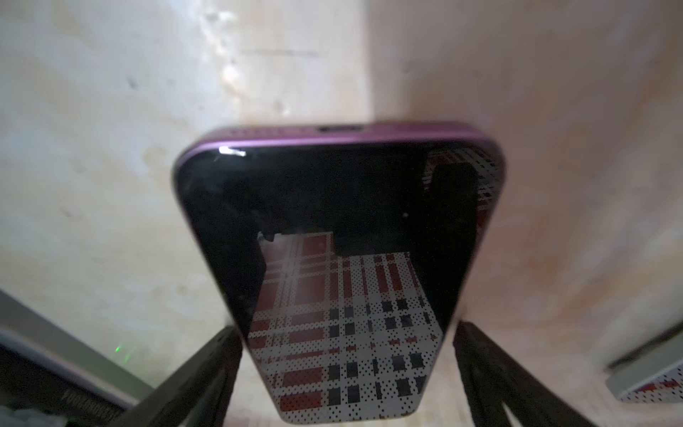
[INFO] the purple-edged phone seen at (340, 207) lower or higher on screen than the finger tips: higher
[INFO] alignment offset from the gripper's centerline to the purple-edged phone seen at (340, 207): left: 0cm, up: 6cm
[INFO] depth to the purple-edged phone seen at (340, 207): 6cm
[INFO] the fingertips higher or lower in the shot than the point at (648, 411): higher
